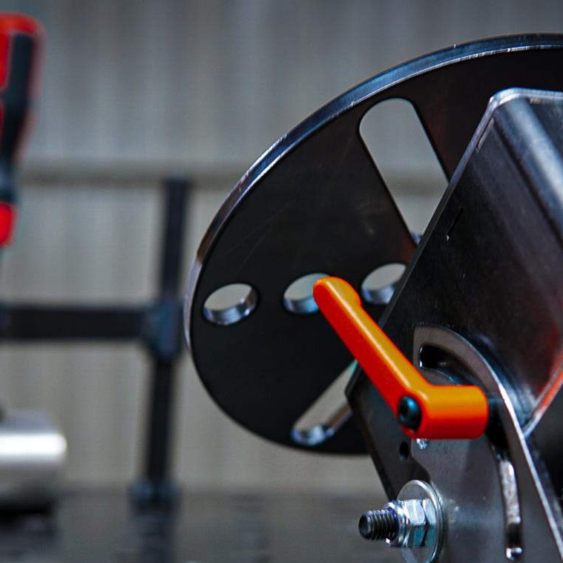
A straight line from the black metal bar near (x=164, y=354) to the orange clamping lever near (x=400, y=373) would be 0.52 m long.
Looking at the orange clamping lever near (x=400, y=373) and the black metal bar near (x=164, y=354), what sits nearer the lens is the orange clamping lever.
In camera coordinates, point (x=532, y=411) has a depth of 0.43 m.
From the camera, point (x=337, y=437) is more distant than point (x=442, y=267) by 0.11 m.
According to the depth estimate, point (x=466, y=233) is 0.46 m from the camera.
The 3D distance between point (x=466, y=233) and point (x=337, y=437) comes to 0.14 m.
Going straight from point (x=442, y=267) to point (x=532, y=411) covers 0.06 m.
